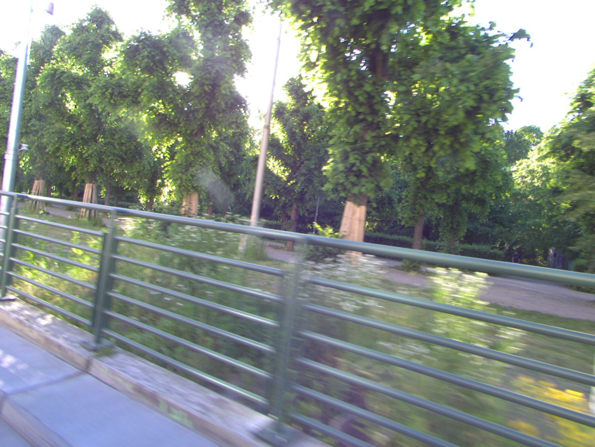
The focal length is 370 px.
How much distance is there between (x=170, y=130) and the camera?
1273 centimetres

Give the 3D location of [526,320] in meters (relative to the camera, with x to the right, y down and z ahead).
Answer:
(4.77, 1.94, 7.60)

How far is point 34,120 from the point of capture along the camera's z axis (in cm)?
1584

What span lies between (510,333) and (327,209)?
2947 centimetres

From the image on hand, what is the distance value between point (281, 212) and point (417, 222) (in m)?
14.8

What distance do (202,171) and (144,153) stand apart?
5130mm

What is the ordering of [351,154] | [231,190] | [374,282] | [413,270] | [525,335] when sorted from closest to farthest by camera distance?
[374,282], [525,335], [351,154], [413,270], [231,190]

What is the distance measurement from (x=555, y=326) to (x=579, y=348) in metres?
1.89

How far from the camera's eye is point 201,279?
5.12 meters

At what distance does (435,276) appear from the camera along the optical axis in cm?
1488

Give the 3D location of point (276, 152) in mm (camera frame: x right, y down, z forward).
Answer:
(-1031, -3366, 18203)

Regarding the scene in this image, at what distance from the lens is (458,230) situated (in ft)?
71.5

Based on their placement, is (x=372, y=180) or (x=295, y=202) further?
(x=295, y=202)

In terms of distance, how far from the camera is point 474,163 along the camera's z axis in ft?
28.8

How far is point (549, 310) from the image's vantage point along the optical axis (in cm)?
1016

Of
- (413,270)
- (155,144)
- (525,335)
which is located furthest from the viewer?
(413,270)

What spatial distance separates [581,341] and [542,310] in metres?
4.37

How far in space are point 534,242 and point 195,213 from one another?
44263 millimetres

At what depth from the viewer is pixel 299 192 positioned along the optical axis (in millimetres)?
18828

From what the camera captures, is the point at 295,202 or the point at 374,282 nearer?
the point at 374,282

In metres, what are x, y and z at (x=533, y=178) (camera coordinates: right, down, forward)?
(28.62, -5.25, 44.75)

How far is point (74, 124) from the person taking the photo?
17.1m

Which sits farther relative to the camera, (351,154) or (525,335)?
(351,154)
